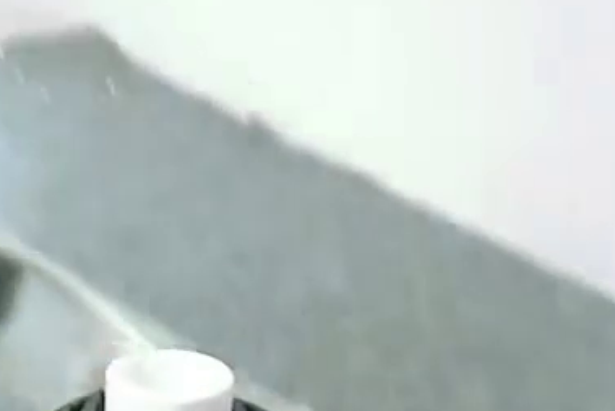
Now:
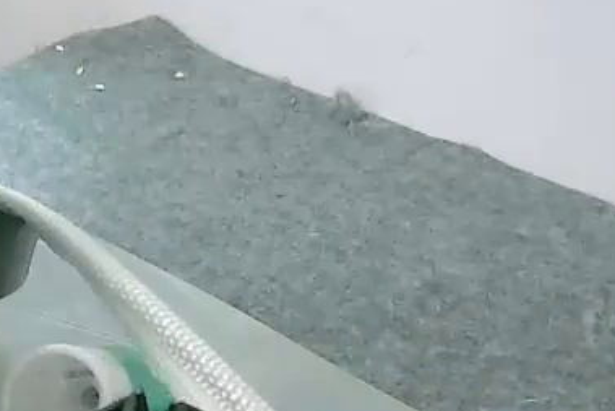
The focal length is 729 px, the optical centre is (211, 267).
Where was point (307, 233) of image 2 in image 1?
[218, 245]
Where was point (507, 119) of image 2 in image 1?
[388, 152]
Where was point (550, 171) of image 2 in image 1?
[420, 197]
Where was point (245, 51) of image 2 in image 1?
[174, 66]
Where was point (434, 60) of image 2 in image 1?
[332, 97]
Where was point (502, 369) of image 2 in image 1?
[361, 366]
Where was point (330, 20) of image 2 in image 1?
[248, 51]
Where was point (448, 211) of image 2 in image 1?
[335, 231]
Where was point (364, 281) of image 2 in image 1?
[262, 289]
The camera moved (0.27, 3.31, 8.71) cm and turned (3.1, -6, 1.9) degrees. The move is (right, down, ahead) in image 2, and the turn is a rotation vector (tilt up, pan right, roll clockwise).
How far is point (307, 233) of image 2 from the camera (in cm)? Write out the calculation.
In image 1: (218, 245)
Lens distortion: small
Corrected for the turn = (218, 245) rotated by (-3.1, 6, -1.9) degrees = (295, 283)
Shift in y = 283 - 233 = 50 px
Pixels from centre = 283 - 267 = 16 px
Depth = (focal length * move down - pixels from centre * move ahead) / shift = (729 * 3.31 - 16 * 8.71) / 50 = (2412.99 - 139.36) / 50 = 2273.63 / 50 = 45.5 cm
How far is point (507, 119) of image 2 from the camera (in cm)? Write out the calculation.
In image 1: (388, 152)
Lens distortion: small
Corrected for the turn = (388, 152) rotated by (-3.1, 6, -1.9) degrees = (466, 182)
Shift in y = 182 - 119 = 63 px
Pixels from centre = 182 - 267 = -85 px
Depth = (focal length * move down - pixels from centre * move ahead) / shift = (729 * 3.31 - (-85) * 8.71) / 63 = (2412.99 - (-740.35)) / 63 = 3153.34 / 63 = 50.1 cm
